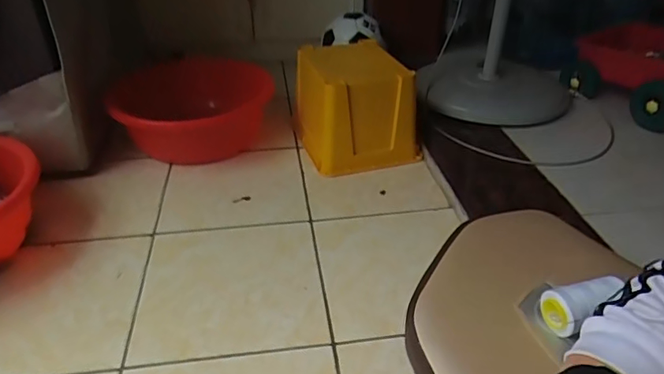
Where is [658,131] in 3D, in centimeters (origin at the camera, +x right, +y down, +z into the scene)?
(82.1, -14.0, 125.3)

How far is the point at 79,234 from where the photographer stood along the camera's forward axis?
93.6 cm

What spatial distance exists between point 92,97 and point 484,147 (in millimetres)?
904

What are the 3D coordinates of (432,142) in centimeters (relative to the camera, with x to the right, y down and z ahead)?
(23.7, -10.5, 117.0)

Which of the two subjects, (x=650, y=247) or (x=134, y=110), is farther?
(x=134, y=110)

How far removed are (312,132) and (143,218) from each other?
0.413m

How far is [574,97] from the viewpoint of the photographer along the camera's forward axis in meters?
1.361

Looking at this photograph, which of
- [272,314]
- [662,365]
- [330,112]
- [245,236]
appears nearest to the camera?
[662,365]

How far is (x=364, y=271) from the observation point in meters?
0.867

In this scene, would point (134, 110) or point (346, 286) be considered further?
point (134, 110)

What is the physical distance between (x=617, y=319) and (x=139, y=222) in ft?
2.743

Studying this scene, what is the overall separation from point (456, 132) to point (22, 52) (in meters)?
0.933

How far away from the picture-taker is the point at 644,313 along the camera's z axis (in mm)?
337

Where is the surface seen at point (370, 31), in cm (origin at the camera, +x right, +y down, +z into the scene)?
(10.5, -42.7, 136.3)

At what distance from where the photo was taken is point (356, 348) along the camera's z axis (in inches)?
28.86

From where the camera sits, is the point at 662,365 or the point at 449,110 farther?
the point at 449,110

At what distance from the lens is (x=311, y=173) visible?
1106 mm

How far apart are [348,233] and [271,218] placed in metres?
0.152

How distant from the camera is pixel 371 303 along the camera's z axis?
0.820 m

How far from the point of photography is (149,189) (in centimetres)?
103.8

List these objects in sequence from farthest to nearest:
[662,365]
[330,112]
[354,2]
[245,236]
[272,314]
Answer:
[354,2]
[330,112]
[245,236]
[272,314]
[662,365]

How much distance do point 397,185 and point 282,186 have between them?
0.249 m

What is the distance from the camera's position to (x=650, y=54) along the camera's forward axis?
1.219m
